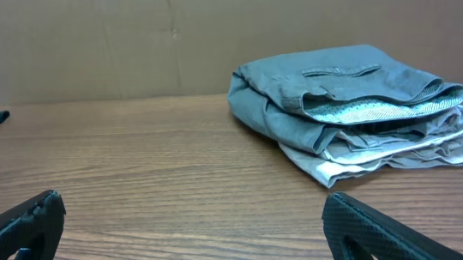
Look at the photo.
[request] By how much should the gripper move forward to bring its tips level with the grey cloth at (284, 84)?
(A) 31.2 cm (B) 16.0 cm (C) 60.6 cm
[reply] A
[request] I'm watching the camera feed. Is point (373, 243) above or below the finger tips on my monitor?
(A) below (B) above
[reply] A
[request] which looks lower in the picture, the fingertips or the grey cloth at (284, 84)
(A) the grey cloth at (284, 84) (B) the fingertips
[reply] B
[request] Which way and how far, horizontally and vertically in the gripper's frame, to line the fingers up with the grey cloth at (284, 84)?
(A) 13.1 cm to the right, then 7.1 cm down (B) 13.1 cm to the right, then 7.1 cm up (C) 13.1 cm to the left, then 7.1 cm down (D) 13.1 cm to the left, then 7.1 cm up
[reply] A
